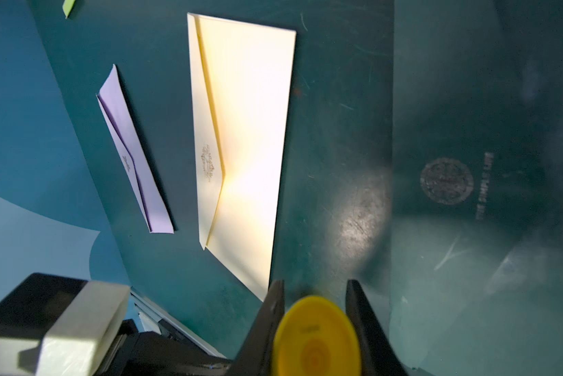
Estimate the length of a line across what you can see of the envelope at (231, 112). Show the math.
Real span ~ 22.2 cm
Endpoints: (216, 257), (241, 22)
Span in the image = sqrt((241 - 216)**2 + (257 - 22)**2) = 236 px
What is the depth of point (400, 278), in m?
0.13
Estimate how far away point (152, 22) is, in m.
0.22
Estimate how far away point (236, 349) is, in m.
0.30
